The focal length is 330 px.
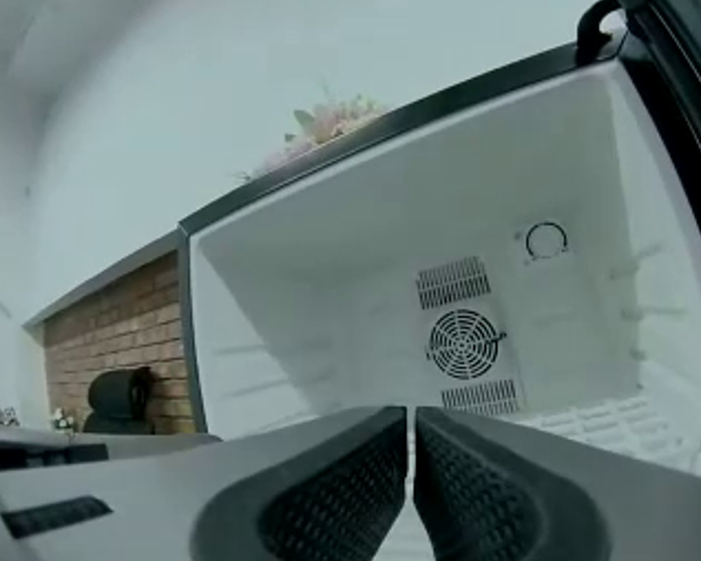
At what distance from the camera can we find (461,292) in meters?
0.39

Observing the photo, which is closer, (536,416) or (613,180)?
(613,180)

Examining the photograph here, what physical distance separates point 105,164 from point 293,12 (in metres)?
0.93

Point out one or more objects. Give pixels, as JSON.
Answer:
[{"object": "shelf", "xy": [642, 422]}]

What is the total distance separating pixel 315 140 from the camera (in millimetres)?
316

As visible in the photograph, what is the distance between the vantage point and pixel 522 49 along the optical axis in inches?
18.03

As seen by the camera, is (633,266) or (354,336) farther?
(354,336)

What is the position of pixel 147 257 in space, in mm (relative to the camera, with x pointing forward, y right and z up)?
(1041, -664, 65)

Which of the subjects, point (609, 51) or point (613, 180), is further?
point (613, 180)

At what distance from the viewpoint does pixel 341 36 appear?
644 mm

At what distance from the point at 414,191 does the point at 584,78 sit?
0.517 feet

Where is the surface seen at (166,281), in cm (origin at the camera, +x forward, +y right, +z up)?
(111.8, -63.2, -1.1)

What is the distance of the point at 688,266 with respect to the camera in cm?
12.0

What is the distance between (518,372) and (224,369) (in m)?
0.32

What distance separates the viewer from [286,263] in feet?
1.28

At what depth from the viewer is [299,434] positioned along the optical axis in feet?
0.30

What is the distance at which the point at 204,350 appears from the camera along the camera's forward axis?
12.32 inches

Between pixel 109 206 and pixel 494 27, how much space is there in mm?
1291
